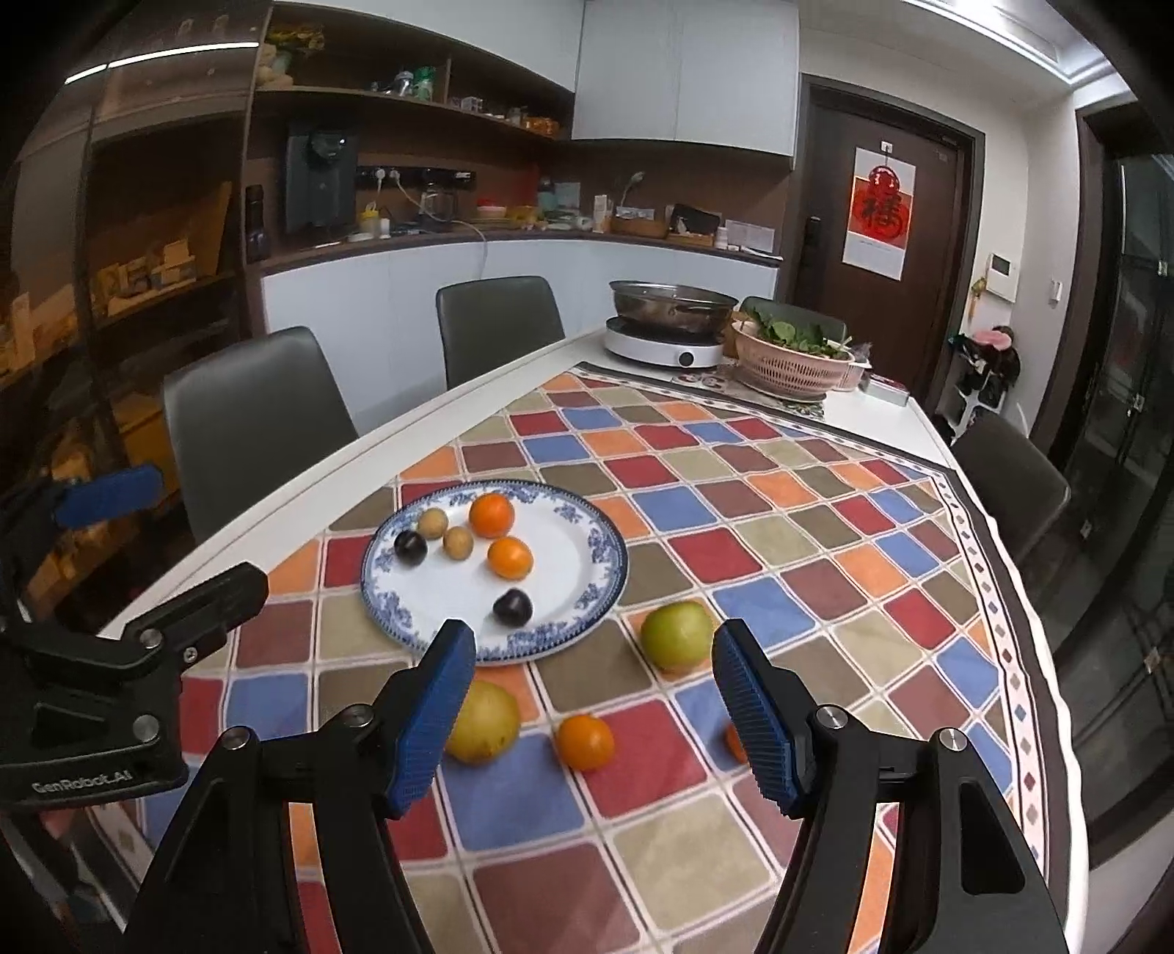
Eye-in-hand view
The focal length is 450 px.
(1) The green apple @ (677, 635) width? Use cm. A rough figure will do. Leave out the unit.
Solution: 5
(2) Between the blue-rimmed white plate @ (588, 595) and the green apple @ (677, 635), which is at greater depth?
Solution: blue-rimmed white plate
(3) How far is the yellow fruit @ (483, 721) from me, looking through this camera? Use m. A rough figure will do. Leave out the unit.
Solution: 0.21
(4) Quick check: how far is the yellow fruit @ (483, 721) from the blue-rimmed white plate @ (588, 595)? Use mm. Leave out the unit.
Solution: 142
